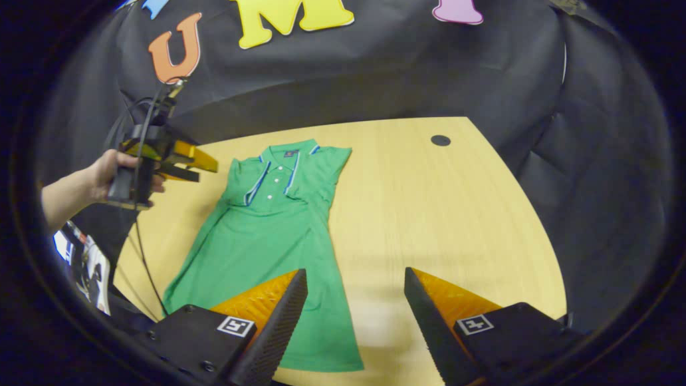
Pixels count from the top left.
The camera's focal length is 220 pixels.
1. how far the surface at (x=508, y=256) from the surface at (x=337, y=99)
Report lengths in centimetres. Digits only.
61.6
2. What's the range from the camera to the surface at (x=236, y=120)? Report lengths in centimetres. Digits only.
65.1
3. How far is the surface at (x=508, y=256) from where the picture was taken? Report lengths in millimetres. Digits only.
250
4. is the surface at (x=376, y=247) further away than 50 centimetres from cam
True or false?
False.
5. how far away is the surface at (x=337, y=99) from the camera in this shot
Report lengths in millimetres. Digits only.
581
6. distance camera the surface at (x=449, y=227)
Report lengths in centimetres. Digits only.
32.1
